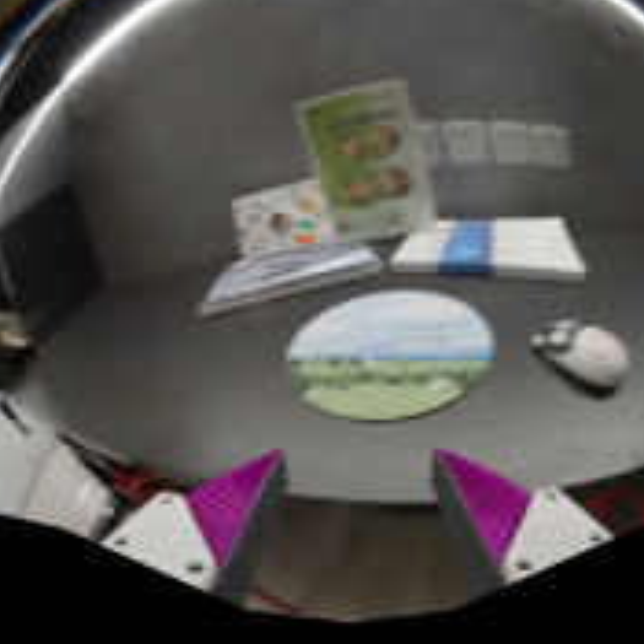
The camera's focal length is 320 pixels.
Input: 5 in — is the white mouse located at 586,355 closer than that to the camera? Return a boolean.
Output: false
Input: 40 in — is the standing brochure located at 369,160 closer than that to the camera? Return a boolean.
Output: true
Input: 31 in — is the dark desk located at 141,325 closer than that to the camera? Return a boolean.
Output: true
Input: 1 in — is pixel 174,539 closer than that to the camera? Return a boolean.
Output: false
Input: 50 in — is pixel 115,222 closer than that to the camera? Return a boolean.
Output: true
Input: 7.7 in — is pixel 487,263 closer than that to the camera? Return a boolean.
Output: false
